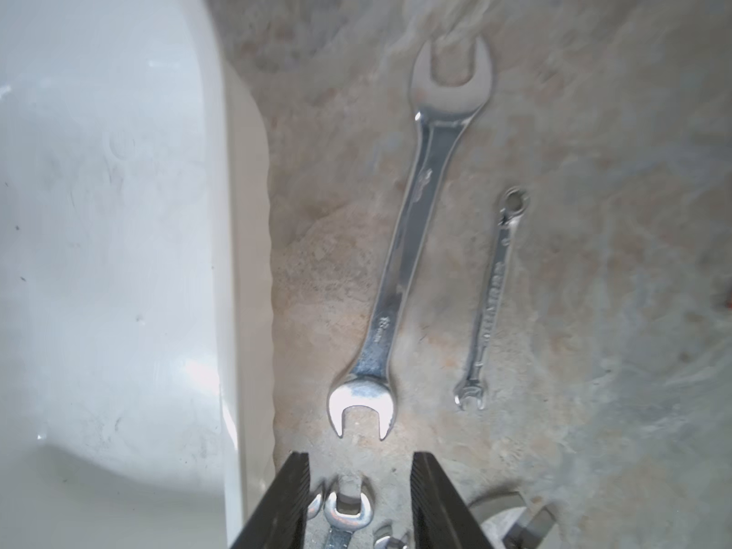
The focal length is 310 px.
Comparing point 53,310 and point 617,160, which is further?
point 53,310

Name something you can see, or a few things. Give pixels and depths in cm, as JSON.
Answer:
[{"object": "big open-end wrench", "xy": [410, 239], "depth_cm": 14.9}, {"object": "table", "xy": [623, 380], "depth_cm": 14.8}, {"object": "smaller wrench", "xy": [492, 300], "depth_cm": 14.9}, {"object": "storage box", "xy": [76, 239], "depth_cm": 16.0}]

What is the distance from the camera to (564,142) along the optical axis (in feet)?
0.45

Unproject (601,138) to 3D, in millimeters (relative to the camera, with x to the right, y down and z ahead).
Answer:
(102, -55, 136)

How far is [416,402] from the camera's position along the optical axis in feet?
0.52

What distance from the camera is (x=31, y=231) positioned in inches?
6.41

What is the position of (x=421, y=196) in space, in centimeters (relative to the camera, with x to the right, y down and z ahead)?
(2.6, -3.4, 14.6)

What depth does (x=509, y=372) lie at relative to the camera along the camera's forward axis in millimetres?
153

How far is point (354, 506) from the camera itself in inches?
6.63

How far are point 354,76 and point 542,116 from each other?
0.278ft

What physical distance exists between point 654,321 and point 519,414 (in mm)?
73

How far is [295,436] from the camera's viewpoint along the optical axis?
167 millimetres

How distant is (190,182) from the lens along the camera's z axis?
152 millimetres

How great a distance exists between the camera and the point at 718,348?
142mm

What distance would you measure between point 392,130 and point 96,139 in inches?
5.72

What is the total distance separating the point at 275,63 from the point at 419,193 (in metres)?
0.09

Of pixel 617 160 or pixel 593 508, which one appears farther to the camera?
pixel 593 508
